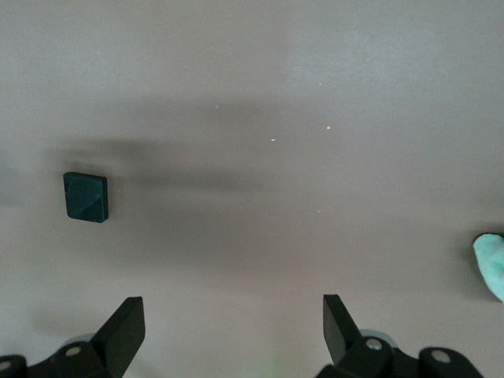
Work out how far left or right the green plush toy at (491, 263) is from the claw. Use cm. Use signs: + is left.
-35.0

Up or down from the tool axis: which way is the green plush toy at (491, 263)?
down

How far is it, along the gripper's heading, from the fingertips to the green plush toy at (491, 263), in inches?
10.0

